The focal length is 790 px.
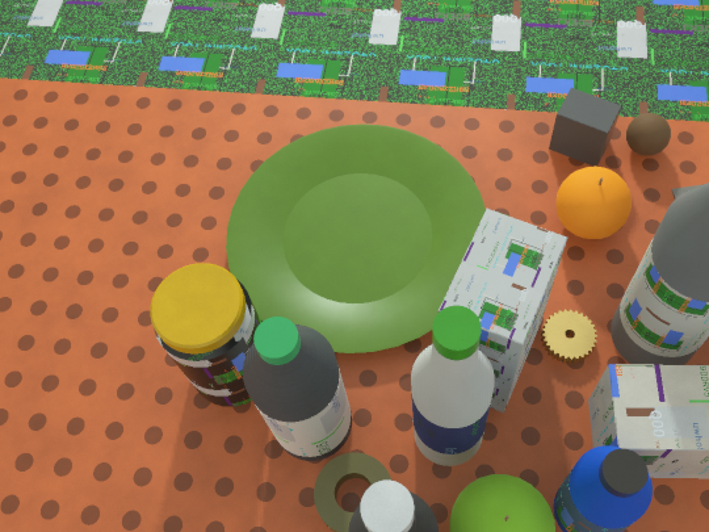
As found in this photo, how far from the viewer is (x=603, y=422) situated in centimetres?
63.4

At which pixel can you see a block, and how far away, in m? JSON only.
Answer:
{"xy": [584, 126], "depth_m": 0.761}

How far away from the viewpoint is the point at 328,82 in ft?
5.67

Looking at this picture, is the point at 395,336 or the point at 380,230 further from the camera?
the point at 380,230

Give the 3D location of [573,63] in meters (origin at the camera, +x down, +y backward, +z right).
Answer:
(-0.438, -1.699, 0.473)

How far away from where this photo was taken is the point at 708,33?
170.8cm

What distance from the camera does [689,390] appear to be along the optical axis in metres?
0.60

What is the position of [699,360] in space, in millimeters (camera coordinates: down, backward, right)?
(84, -702, 307)

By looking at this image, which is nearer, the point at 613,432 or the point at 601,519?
the point at 601,519

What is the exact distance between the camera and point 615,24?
5.711 ft

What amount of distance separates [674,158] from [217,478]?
0.55 metres

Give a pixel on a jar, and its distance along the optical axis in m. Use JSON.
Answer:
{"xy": [206, 329], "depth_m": 0.600}

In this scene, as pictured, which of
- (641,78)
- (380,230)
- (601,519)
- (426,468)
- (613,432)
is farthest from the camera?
(641,78)

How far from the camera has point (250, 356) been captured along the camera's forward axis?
577 millimetres

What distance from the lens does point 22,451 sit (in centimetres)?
71.5

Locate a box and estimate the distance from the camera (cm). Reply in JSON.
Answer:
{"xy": [696, 418], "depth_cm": 58.9}

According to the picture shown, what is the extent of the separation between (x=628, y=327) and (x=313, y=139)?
369 mm

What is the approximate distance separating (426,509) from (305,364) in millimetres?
126

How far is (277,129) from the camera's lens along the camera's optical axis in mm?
859

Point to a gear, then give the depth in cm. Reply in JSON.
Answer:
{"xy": [573, 329], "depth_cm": 71.2}

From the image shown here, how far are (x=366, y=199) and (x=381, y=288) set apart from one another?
102mm
